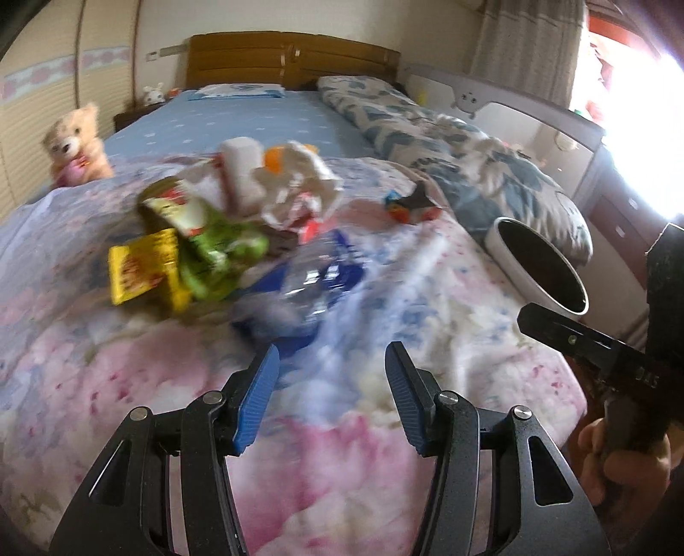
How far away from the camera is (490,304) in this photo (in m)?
0.228

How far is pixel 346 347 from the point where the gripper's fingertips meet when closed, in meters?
0.050

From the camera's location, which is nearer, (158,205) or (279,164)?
(158,205)

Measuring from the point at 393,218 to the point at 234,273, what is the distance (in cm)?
20.3

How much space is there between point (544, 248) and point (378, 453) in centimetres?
44.4

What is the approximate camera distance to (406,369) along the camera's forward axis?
3.60 inches

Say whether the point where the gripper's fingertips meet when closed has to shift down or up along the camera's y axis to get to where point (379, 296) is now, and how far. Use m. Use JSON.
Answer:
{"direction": "up", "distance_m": 0.022}

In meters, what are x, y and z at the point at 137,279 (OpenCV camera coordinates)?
(-0.133, -0.001, 0.148)

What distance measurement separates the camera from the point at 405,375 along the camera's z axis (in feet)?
0.290

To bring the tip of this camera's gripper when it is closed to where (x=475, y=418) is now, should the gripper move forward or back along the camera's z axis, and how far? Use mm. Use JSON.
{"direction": "back", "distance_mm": 69}

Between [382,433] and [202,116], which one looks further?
[202,116]

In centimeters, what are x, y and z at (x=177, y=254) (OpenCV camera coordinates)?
(-11.2, -1.9, 17.2)

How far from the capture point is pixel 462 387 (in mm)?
163

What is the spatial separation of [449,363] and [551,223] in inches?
19.33

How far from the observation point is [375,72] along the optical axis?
5.584ft

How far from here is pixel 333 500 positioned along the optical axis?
0.344 feet

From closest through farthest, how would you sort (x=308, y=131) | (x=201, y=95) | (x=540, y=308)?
(x=540, y=308), (x=308, y=131), (x=201, y=95)

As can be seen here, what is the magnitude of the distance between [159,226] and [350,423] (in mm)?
194

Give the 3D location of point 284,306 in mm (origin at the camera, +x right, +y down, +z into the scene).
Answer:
(-25, 14, 142)

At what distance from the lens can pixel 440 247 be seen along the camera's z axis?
0.282 metres

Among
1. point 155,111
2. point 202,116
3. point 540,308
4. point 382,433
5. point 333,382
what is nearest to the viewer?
point 540,308

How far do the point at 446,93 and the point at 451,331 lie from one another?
1.736 metres

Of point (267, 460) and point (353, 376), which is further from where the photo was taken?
point (353, 376)

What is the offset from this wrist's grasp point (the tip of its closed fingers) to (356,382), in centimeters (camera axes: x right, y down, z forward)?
(1.8, 3.0, 3.0)

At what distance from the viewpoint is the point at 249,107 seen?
1095 millimetres

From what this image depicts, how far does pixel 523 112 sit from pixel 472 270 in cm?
113.1

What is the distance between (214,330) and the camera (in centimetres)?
17.0
